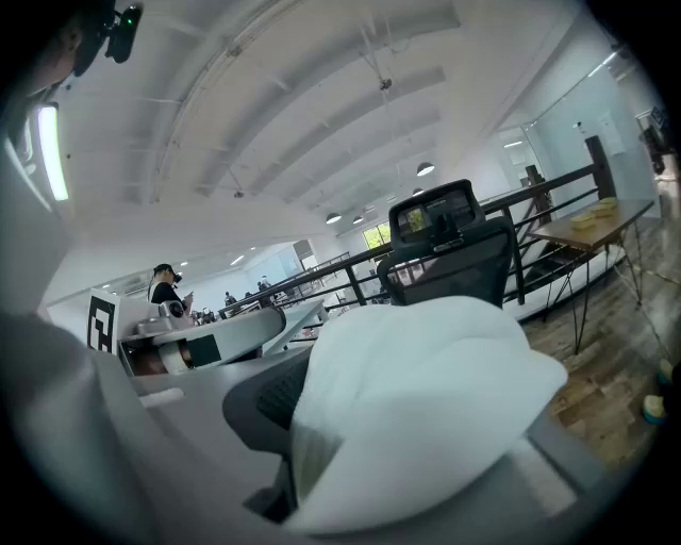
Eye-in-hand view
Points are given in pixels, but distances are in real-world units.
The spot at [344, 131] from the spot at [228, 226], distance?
3.36 m
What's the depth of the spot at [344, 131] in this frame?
2.85 m
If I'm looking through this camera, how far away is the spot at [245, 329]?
0.10 m
